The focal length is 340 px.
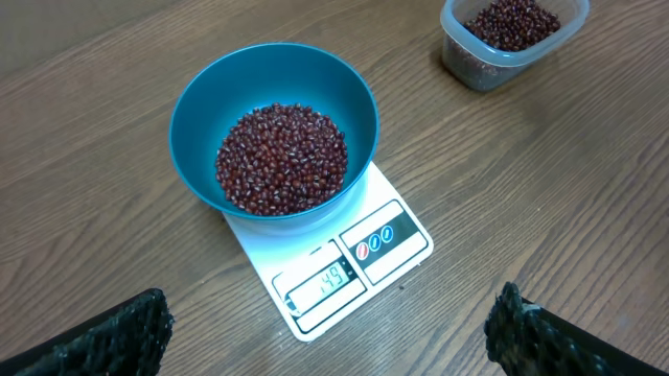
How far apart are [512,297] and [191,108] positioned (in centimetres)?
28.0

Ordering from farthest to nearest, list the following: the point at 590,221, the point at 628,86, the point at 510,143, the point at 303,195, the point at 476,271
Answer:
1. the point at 628,86
2. the point at 510,143
3. the point at 590,221
4. the point at 476,271
5. the point at 303,195

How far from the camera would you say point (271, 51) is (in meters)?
0.31

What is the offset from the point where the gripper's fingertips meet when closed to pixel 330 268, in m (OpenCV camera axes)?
(-0.003, 0.038, 0.211)

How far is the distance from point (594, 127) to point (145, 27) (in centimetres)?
58.4

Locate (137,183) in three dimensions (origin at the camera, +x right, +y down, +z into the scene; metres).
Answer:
(-0.212, -0.007, 0.361)

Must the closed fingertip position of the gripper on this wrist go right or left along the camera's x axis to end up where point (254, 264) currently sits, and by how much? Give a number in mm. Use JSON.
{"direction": "left", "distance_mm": 72}

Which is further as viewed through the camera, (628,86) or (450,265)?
(628,86)

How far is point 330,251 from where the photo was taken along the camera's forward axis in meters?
0.31

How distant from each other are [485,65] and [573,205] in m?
0.17

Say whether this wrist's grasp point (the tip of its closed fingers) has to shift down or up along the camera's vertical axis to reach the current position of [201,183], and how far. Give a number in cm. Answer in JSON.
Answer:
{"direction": "up", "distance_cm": 3.9}

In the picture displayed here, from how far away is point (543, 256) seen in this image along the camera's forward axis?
1.089ft

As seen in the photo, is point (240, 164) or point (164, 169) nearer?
point (240, 164)

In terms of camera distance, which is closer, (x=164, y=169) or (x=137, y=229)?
(x=137, y=229)

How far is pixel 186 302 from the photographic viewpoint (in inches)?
12.25

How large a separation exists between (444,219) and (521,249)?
0.08 m

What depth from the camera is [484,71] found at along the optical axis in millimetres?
373

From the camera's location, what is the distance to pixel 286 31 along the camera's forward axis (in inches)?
17.93

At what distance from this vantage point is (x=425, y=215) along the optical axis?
348 millimetres

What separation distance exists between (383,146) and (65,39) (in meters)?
0.45

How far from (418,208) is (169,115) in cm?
30.4

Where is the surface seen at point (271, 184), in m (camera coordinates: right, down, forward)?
(-0.056, -0.004, 0.298)

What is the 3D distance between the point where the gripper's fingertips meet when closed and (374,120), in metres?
0.20

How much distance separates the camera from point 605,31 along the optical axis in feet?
1.50

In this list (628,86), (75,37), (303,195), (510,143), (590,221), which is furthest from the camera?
(75,37)

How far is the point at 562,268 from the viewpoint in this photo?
1.072ft

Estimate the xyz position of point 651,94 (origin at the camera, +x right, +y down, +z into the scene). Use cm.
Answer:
(39.0, -11.7, 41.5)
